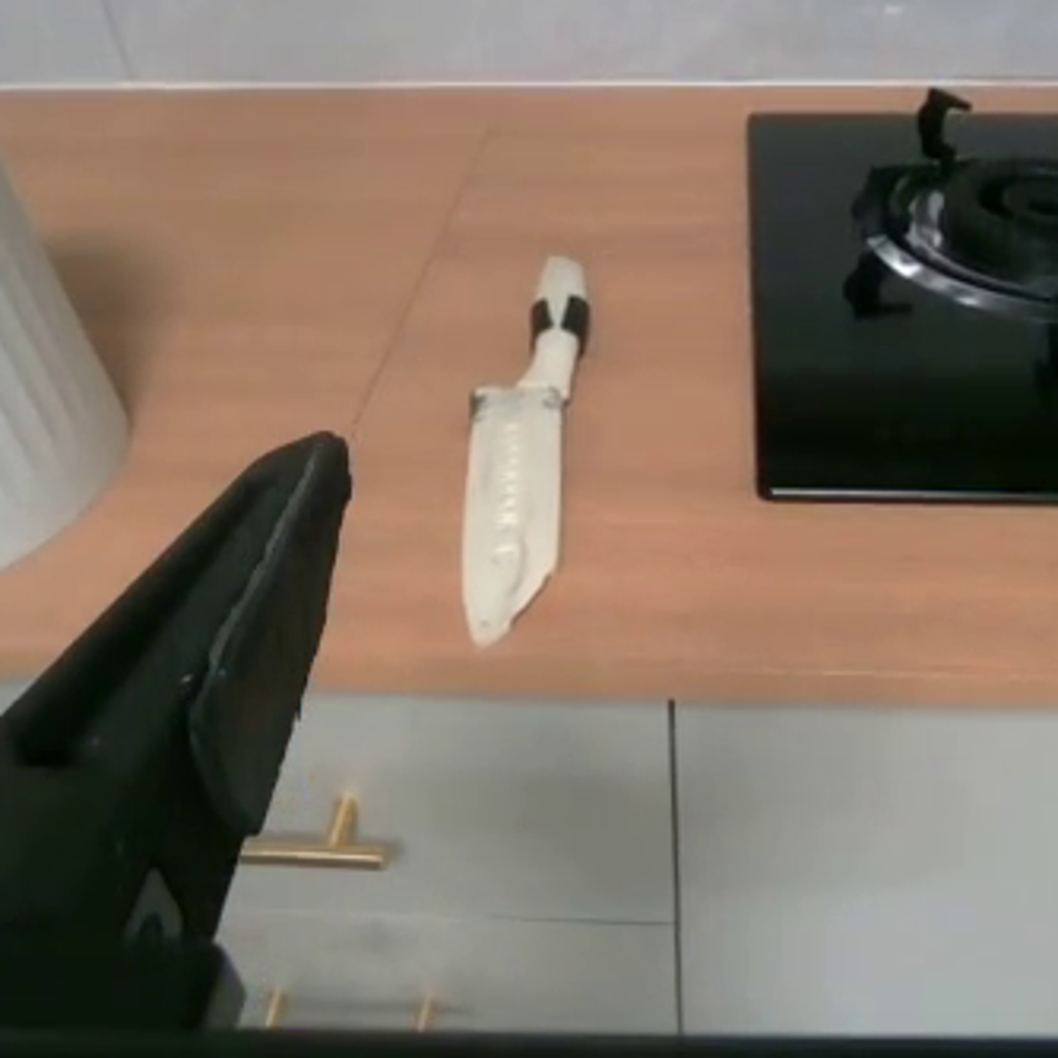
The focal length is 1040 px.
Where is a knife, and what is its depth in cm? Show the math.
Location: (514, 464)
Edges: (471, 444), (562, 456)
Size in pixels = √((562 − 471)² + (456 − 444)²) = 92 px
Real size ≈ 4.2 cm
Distance = focal length × real size ÷ size in pixels = 1040 × 4.2 ÷ 92 = 47.5 cm
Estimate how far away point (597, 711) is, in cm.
42.4
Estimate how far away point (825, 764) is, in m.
0.447
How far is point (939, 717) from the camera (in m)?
0.417
